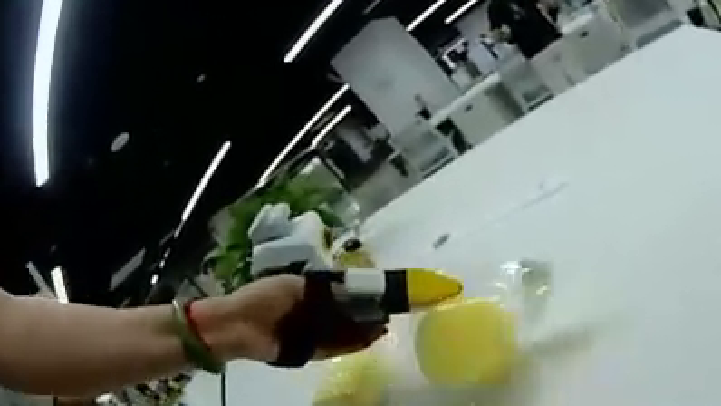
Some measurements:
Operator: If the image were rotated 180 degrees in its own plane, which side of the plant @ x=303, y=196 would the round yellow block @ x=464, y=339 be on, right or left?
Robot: left
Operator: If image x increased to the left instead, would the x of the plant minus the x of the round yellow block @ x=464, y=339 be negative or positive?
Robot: positive
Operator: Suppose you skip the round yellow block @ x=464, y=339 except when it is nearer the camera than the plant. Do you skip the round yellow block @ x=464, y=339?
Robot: no
